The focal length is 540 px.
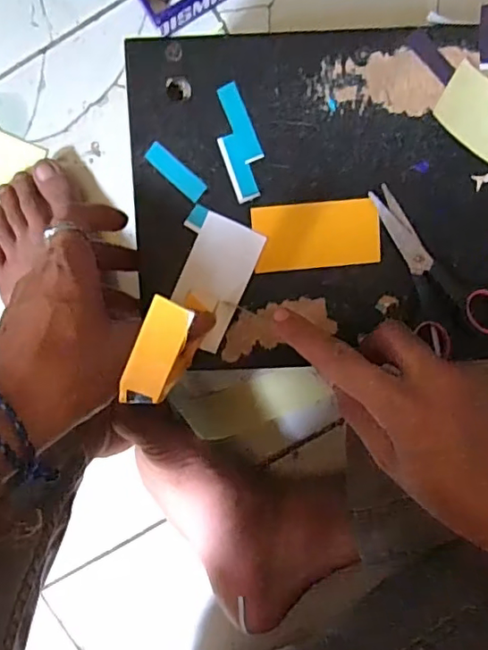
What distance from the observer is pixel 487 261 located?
33.2 centimetres

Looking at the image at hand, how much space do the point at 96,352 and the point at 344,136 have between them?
19.5cm

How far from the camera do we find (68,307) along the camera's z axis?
0.866 ft

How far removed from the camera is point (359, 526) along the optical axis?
42.7cm

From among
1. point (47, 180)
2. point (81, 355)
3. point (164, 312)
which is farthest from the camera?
point (47, 180)

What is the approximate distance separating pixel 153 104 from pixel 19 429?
0.686ft

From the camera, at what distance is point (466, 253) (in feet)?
1.090

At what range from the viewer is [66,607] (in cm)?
50.3

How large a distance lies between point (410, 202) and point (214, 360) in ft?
0.510

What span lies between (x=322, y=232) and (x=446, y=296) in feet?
0.281

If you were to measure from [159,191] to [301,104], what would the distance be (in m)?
0.101

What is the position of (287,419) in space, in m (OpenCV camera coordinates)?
(0.039, 0.085, 0.482)

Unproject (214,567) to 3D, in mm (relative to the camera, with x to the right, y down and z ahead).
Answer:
(-23, 197, 433)

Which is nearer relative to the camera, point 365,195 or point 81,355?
point 81,355

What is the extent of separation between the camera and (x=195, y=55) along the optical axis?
1.077 ft

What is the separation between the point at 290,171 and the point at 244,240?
0.050 meters

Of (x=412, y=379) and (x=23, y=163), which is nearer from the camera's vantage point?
(x=412, y=379)

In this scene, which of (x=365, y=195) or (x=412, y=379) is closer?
(x=412, y=379)

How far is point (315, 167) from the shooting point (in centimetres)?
33.2

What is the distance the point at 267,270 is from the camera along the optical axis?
13.36 inches

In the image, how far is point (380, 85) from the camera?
1.077 feet

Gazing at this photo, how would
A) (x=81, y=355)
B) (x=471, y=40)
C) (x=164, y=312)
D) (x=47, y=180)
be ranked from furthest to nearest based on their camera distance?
1. (x=47, y=180)
2. (x=471, y=40)
3. (x=81, y=355)
4. (x=164, y=312)

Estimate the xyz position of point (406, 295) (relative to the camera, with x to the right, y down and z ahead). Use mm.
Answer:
(101, -18, 336)
